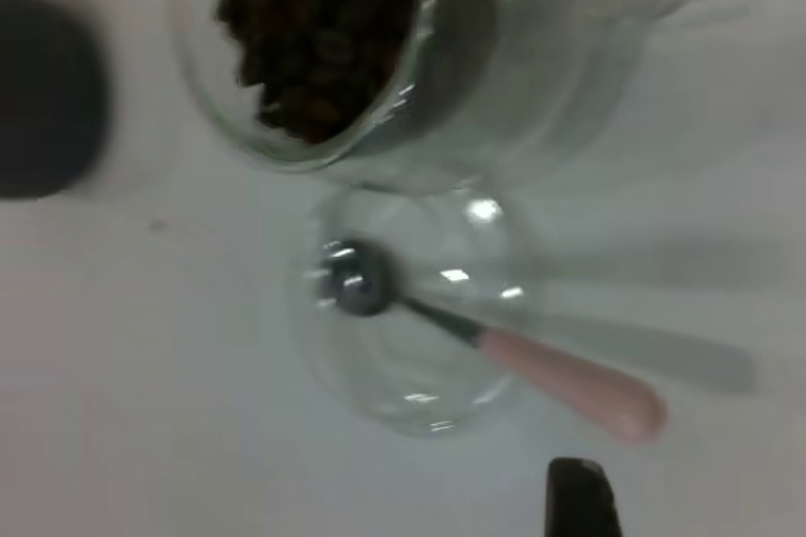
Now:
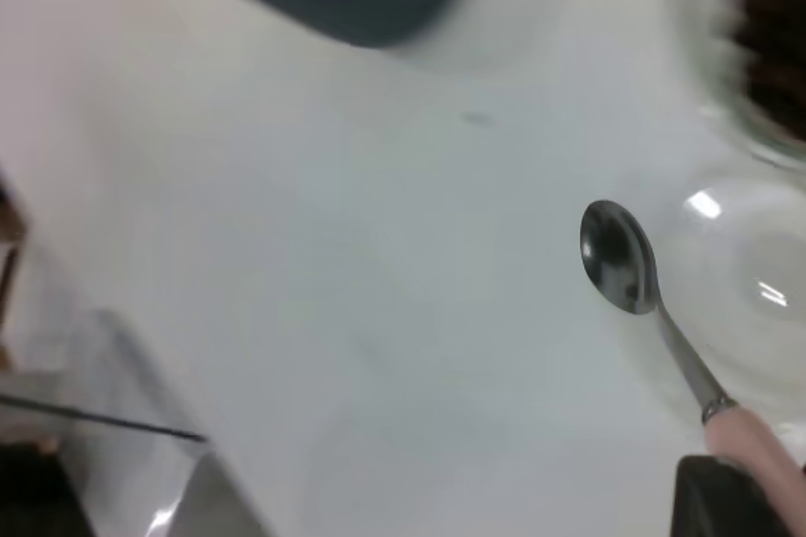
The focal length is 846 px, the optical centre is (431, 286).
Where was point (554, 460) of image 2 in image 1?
[319, 514]
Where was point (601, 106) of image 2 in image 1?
[238, 173]
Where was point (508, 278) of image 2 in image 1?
[224, 359]
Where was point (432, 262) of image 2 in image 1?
[161, 373]
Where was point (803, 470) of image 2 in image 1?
on the gripper
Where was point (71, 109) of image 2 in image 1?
out of view
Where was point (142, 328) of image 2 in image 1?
out of view
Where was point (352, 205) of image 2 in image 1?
[77, 349]
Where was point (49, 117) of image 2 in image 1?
out of view
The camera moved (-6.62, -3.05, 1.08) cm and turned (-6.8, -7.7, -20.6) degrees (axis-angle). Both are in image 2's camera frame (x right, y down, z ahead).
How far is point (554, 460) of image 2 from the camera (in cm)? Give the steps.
Match in image 1: (319, 514)
Lens distortion: small
Without the rotation = (319, 514) rotated by (6.8, 7.7, 20.6) degrees = (379, 377)
Parallax in x = 379 - 554 = -175 px
Pixels from centre = 379 - 431 = -52 px
Depth = (focal length · move right - pixels from centre · move ahead) / parallax = (846 · (-6.62) - (-52) · 1.08) / (-175) = (-5600.52 - (-56.16)) / (-175) = -5544.36 / (-175) = 31.7 cm
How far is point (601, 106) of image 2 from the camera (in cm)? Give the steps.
Match in image 1: (238, 173)
Lens distortion: small
Without the rotation = (238, 173) rotated by (6.8, 7.7, 20.6) degrees = (419, 32)
Parallax in x = 419 - 601 = -182 px
Pixels from centre = 419 - 431 = -12 px
Depth = (focal length · move right - pixels from centre · move ahead) / parallax = (846 · (-6.62) - (-12) · 1.08) / (-182) = (-5600.52 - (-12.96)) / (-182) = -5587.56 / (-182) = 30.7 cm
